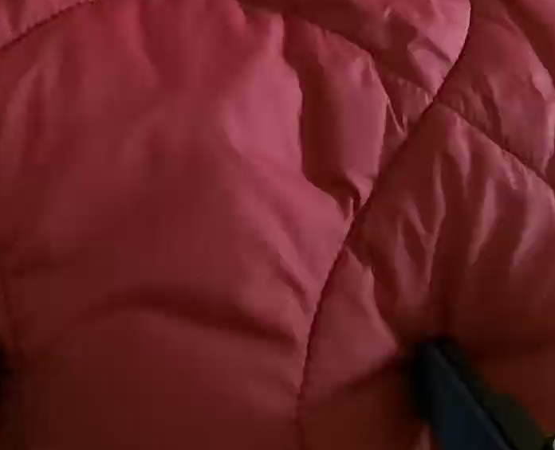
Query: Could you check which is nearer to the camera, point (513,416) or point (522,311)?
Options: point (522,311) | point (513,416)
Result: point (513,416)
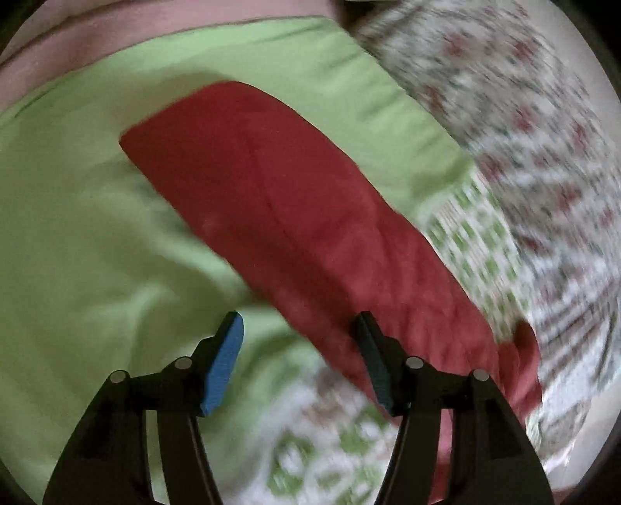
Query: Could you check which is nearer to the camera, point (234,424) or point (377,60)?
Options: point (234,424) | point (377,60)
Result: point (234,424)
